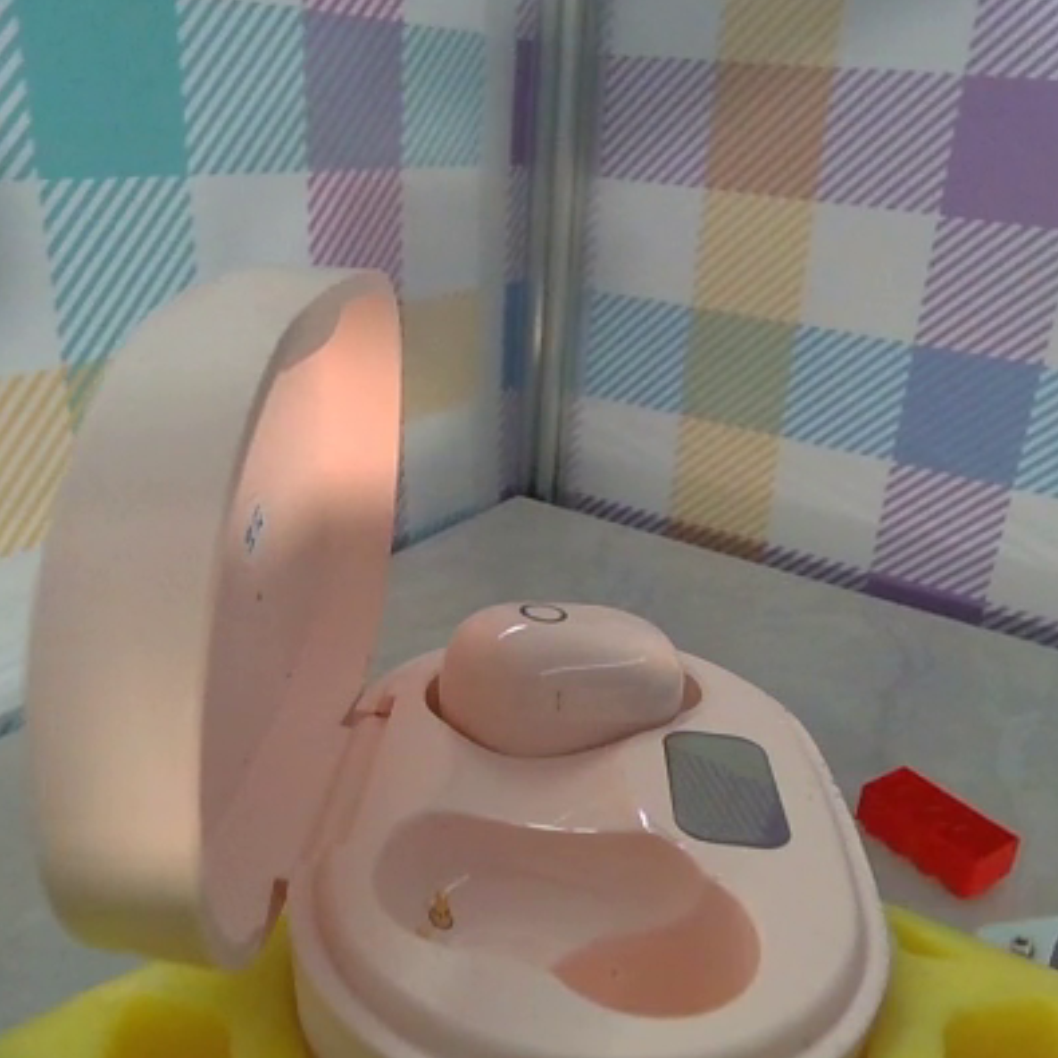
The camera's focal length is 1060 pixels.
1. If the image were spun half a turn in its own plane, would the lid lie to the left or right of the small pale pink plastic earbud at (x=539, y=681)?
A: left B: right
B
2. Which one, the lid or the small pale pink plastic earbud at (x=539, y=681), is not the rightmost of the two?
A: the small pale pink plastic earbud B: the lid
B
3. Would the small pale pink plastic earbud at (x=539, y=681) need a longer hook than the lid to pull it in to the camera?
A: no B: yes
B
